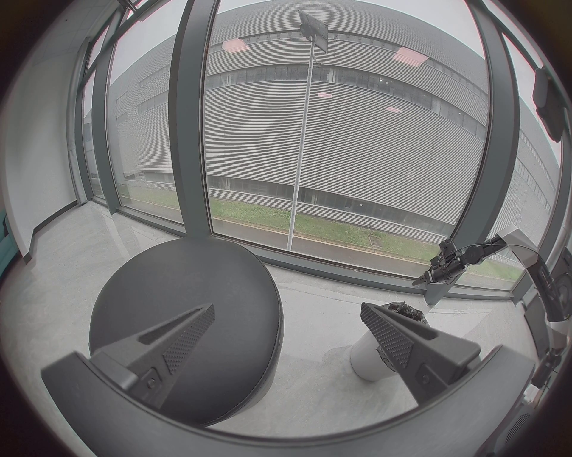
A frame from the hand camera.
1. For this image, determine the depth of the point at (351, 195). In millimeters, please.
614 mm
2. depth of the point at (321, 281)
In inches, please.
29.7 in
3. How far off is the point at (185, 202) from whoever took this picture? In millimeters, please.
655 mm
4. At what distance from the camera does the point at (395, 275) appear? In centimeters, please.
75.4 cm
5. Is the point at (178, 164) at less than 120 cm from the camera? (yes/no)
yes
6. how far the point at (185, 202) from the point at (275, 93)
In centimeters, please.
61.7 cm
